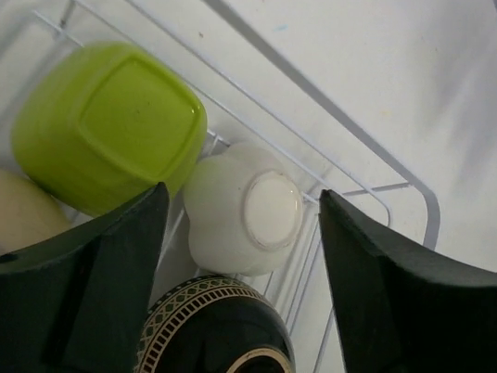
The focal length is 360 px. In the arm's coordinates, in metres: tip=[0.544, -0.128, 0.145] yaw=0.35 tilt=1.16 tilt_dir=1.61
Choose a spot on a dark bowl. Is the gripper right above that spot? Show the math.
Dark bowl: at (212, 326)
Where the gripper would land: (143, 203)
Error right in the picture ≈ 0.023 m
Error up in the picture ≈ -0.069 m
Picture right, in the arm's axes = (cos(yaw), sin(yaw)) = (cos(0.35), sin(0.35)) = (0.939, 0.343)
Picture up, in the arm's axes = (-sin(yaw), cos(yaw)) = (-0.343, 0.939)
Move = error right * picture right + error up * picture up = 0.023 * (0.939, 0.343) + (-0.069) * (-0.343, 0.939) = (0.045, -0.057) m
Goal = tip + move = (0.544, -0.128) + (0.045, -0.057) = (0.589, -0.185) m
Distance to move = sqrt(0.045^2 + (-0.057)^2) = 0.073 m
Lined up (within 0.02 m)? 0.073 >= 0.02, so no
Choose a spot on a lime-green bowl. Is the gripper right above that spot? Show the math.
Lime-green bowl: at (111, 126)
Where the gripper would land: (143, 203)
Error right in the picture ≈ -0.040 m
Error up in the picture ≈ 0.035 m
Picture right, in the arm's axes = (cos(yaw), sin(yaw)) = (cos(0.35), sin(0.35)) = (0.939, 0.343)
Picture up, in the arm's axes = (-sin(yaw), cos(yaw)) = (-0.343, 0.939)
Move = error right * picture right + error up * picture up = -0.040 * (0.939, 0.343) + 0.035 * (-0.343, 0.939) = (-0.050, 0.019) m
Goal = tip + move = (0.544, -0.128) + (-0.050, 0.019) = (0.494, -0.109) m
Distance to move = sqrt((-0.050)^2 + 0.019^2) = 0.053 m
Lined up (within 0.02 m)? 0.053 >= 0.02, so no
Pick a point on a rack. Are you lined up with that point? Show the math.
Rack: at (284, 287)
Where the gripper would land: (143, 203)
Error right in the picture ≈ 0.132 m
Error up in the picture ≈ -0.068 m
Picture right, in the arm's axes = (cos(yaw), sin(yaw)) = (cos(0.35), sin(0.35)) = (0.939, 0.343)
Picture up, in the arm's axes = (-sin(yaw), cos(yaw)) = (-0.343, 0.939)
Move = error right * picture right + error up * picture up = 0.132 * (0.939, 0.343) + (-0.068) * (-0.343, 0.939) = (0.147, -0.019) m
Goal = tip + move = (0.544, -0.128) + (0.147, -0.019) = (0.691, -0.147) m
Distance to move = sqrt(0.147^2 + (-0.019)^2) = 0.148 m
Lined up (within 0.02 m)? 0.148 >= 0.02, so no
